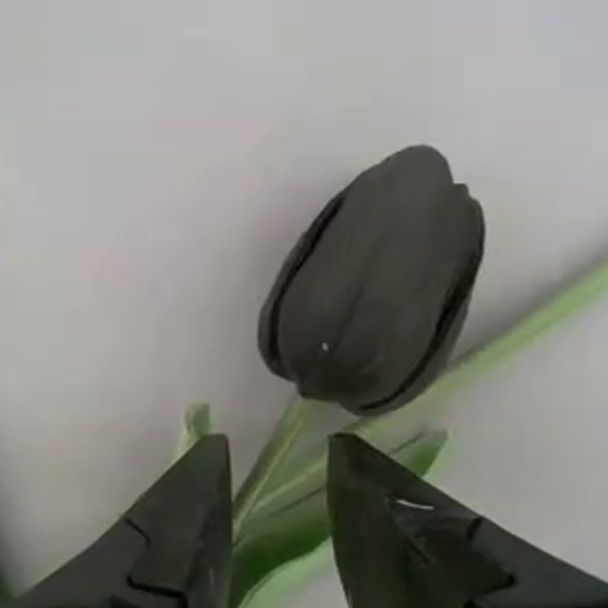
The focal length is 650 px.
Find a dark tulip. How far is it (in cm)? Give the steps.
Pixel: (361, 319)
Edge pixels: (322, 400), (443, 157)
Size in the image = √((443 - 322)² + (400 - 157)²) = 271 px
Real size ≈ 4.6 cm
Depth = focal length × real size / size in the image = 650 × 4.6 / 271 = 11.0 cm
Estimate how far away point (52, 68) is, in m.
0.126
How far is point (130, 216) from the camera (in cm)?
13.0
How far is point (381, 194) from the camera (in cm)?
10.8
